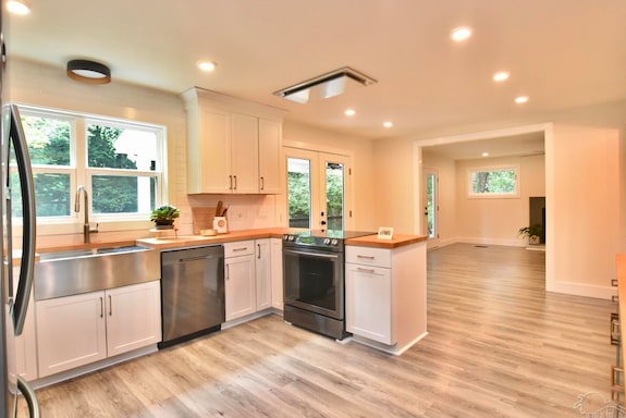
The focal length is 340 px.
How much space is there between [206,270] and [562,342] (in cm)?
316

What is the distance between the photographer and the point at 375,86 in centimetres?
342

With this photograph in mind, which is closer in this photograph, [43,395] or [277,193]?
[43,395]

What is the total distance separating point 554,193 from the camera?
4.52 m

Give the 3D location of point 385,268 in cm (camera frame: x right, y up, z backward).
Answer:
(57, -47, -271)

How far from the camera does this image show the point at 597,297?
168 inches

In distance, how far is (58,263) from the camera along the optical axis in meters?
2.28

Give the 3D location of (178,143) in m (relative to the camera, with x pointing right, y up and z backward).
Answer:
(-1.44, 0.70, -3.55)

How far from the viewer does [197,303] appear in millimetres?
3038

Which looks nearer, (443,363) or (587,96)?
(443,363)

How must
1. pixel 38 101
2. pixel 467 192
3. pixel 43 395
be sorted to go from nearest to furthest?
pixel 43 395 < pixel 38 101 < pixel 467 192

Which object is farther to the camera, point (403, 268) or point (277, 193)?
point (277, 193)

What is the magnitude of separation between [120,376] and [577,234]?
5.21m

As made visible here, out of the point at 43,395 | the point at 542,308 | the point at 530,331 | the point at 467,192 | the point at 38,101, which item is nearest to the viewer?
the point at 43,395

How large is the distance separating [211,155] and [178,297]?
147cm

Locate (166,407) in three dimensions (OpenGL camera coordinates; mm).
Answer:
(-896, -1209, -2047)

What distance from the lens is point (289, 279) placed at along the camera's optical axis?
11.2ft

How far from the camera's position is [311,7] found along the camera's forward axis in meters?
2.00

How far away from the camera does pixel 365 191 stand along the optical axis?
20.5ft

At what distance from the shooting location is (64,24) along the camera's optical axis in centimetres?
209

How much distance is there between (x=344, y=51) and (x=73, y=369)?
10.1 ft

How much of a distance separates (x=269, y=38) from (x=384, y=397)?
8.26 feet

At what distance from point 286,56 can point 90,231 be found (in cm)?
227
